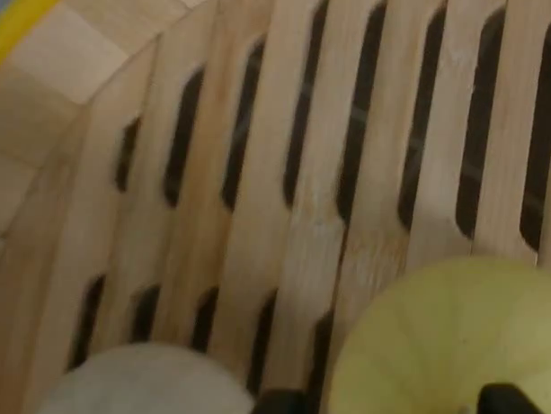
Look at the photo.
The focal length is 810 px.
**How far back from the lens is the surface at (169, 160), in metres? Reply in plain English.**
0.208 meters or so.

**How much distance lies between the surface at (312, 339) and the surface at (466, 67), point to point, in metres? Reply in plain English.**
It's about 0.073 meters.

**camera to the surface at (24, 175) distance pls
(in metres) Reply in plain English.**
I'd say 0.210 meters.

**how far away is the surface at (208, 200) from the camera in this shot
(in metres) Reply in plain English.**
Maybe 0.200 meters.

**quick q: the surface at (111, 172) under 0.5 meters from the cam? Reply YES or NO.**
YES

**depth from camera for the surface at (12, 331)
(in metres) Reply in plain English.**
0.205 meters.

